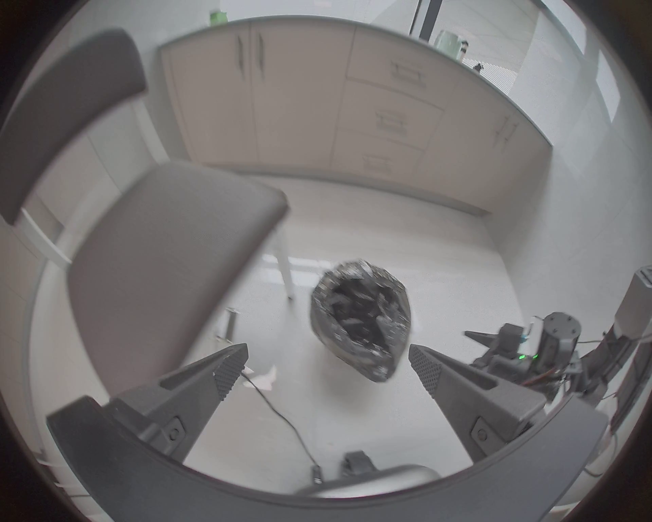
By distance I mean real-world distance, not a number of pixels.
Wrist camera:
The distance from point x=233, y=215 to point x=479, y=295 is 43 inches.
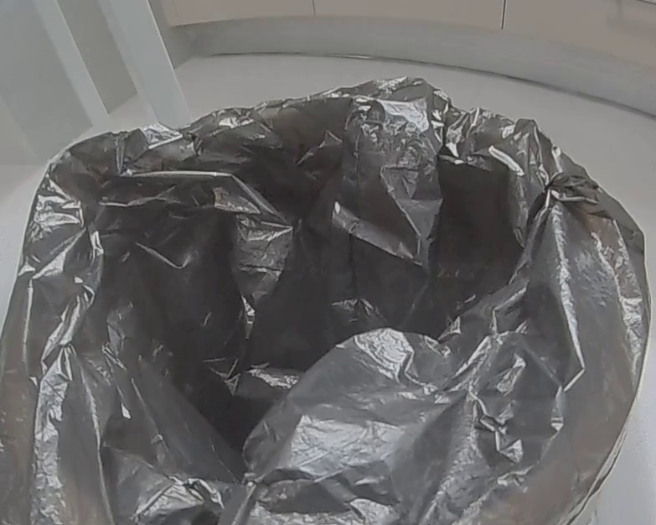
The distance from point x=605, y=97 to point x=382, y=237 is 32 inches.
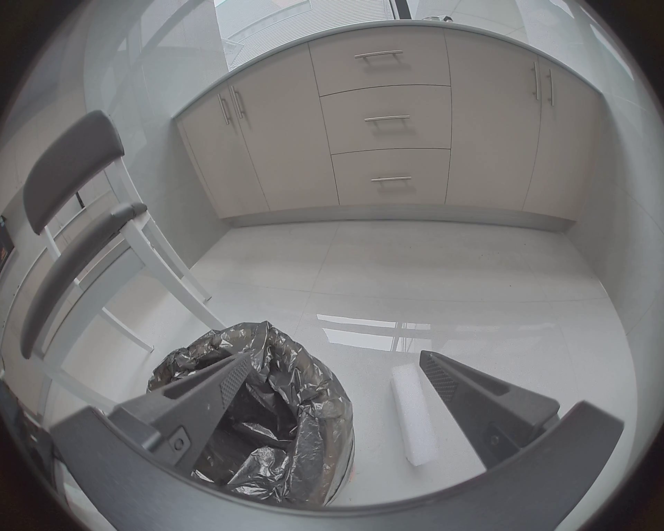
The distance from point x=277, y=112 to point x=377, y=334 is 33 inches.
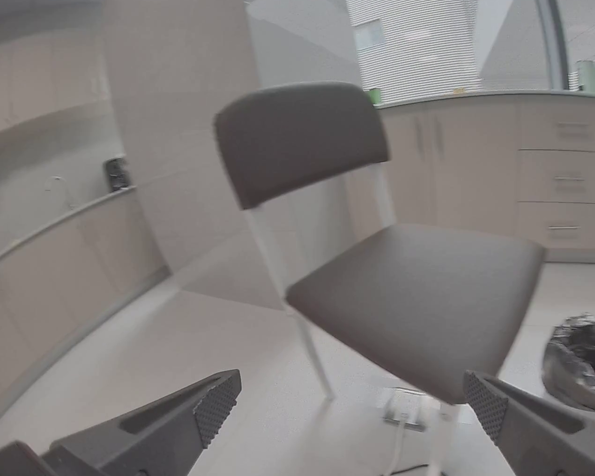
The distance from point x=360, y=329 to point x=353, y=261 is 7 inches.
